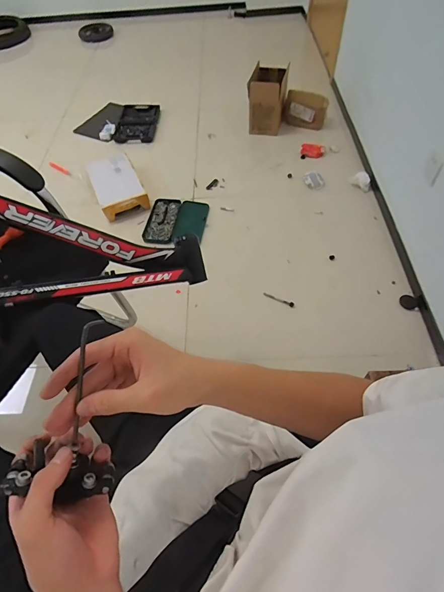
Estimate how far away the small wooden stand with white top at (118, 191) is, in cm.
158.6
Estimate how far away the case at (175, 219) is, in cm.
151.3
